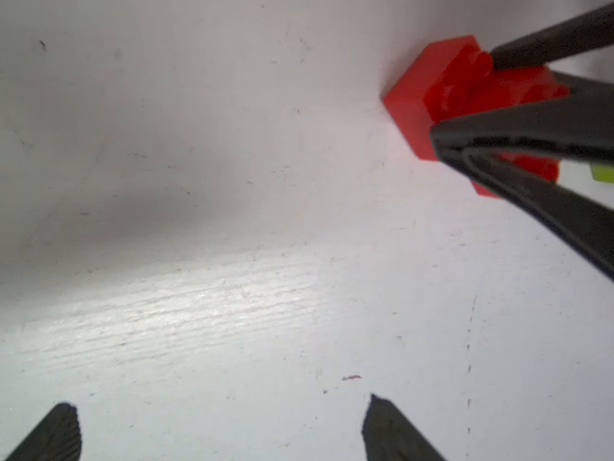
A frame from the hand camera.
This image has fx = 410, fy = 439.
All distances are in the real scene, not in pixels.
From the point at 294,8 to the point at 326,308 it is 11 centimetres.
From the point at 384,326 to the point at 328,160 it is 8 centimetres.
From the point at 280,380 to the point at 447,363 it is 9 centimetres.
